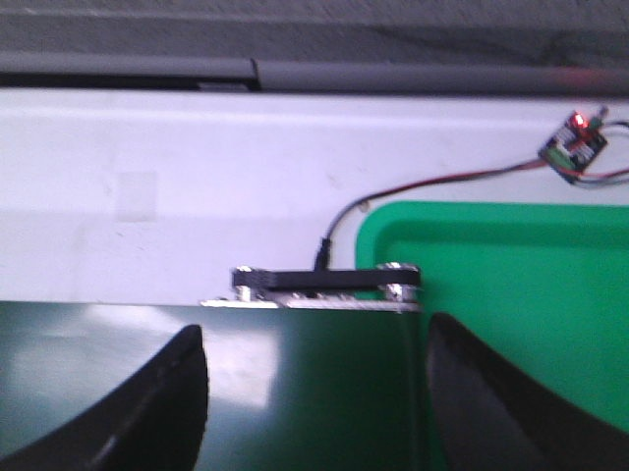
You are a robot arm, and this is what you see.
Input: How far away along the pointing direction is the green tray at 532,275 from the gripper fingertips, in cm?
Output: I'd say 21.3 cm.
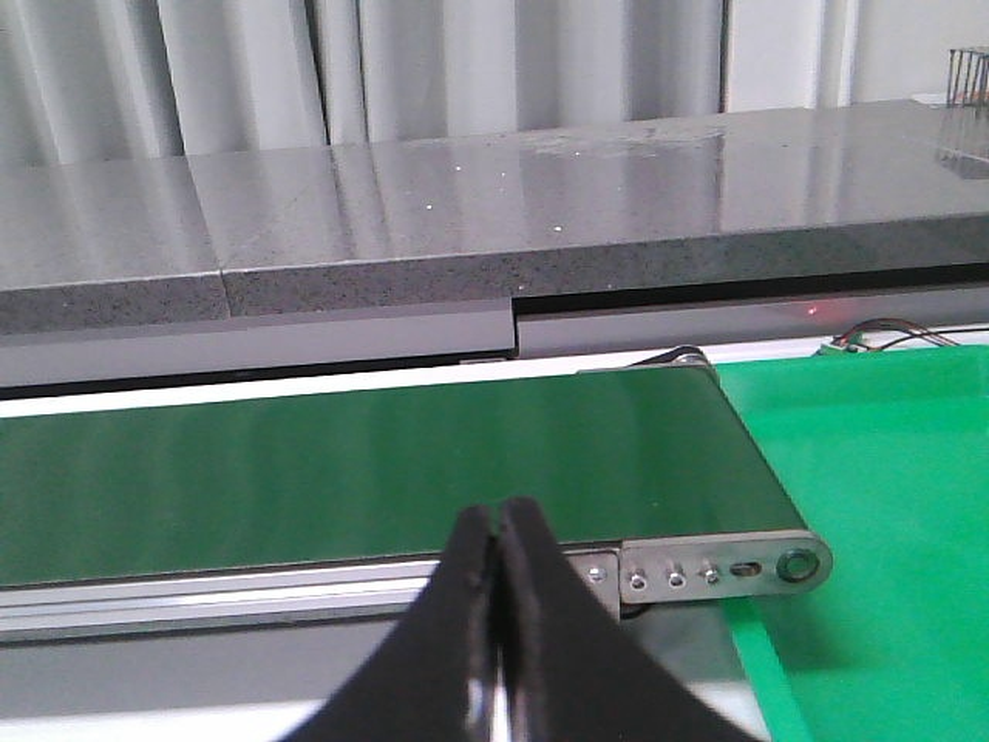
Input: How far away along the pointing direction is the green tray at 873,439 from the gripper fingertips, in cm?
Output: I'd say 32.4 cm.
